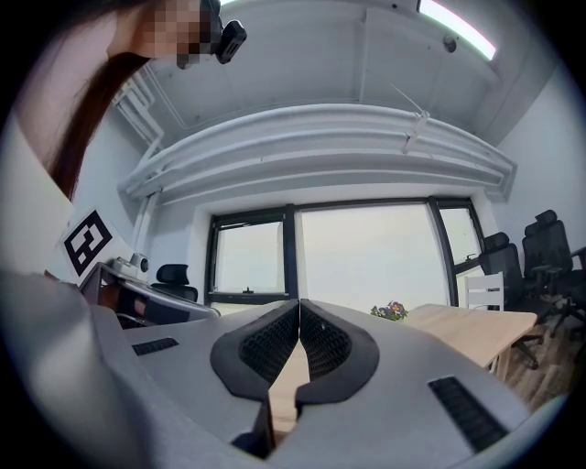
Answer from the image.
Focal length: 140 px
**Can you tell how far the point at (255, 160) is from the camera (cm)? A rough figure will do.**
approximately 104 cm

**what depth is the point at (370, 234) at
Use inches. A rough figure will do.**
approximately 51 in

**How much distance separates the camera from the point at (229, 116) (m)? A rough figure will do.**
approximately 1.44 m

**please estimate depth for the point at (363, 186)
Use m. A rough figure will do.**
approximately 1.12 m

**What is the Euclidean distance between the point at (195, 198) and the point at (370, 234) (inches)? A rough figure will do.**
approximately 73 in

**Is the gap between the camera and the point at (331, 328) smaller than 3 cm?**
nope

